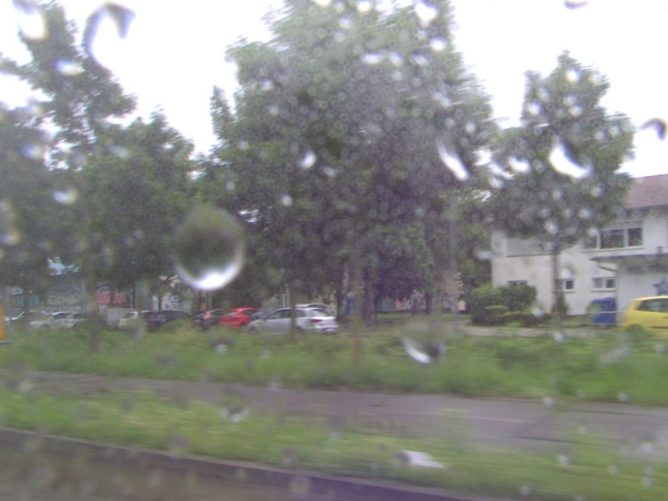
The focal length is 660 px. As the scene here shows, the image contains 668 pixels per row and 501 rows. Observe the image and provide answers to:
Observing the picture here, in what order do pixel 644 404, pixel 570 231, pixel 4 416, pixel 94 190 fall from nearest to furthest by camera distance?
1. pixel 644 404
2. pixel 4 416
3. pixel 570 231
4. pixel 94 190

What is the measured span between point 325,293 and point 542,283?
24.4m

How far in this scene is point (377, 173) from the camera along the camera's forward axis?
37.4 feet

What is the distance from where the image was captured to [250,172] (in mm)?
22341

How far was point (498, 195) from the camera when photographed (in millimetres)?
19650

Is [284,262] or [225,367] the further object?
[284,262]

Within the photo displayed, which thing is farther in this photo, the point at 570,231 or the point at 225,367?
the point at 570,231

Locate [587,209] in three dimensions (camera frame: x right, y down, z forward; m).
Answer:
(6.21, -0.97, 15.71)

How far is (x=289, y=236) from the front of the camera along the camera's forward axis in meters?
21.5

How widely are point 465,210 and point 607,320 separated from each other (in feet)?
43.6

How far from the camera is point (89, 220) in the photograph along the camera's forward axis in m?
18.3

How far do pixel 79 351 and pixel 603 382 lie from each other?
15.1m

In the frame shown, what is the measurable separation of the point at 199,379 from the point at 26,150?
857 cm

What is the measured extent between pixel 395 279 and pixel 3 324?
3254 centimetres

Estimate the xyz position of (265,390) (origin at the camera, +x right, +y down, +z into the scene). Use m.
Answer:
(-1.19, 2.37, 11.64)

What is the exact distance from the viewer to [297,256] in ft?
76.9

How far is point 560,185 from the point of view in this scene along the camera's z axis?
1624cm

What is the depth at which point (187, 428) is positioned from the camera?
23.6 feet

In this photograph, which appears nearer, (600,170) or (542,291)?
(600,170)

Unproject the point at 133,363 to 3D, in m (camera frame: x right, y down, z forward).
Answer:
(-4.52, 2.52, 15.52)

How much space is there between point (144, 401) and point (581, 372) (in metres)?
5.82

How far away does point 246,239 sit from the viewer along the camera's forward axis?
884 inches

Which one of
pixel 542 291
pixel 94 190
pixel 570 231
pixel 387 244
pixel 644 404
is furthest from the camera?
pixel 542 291
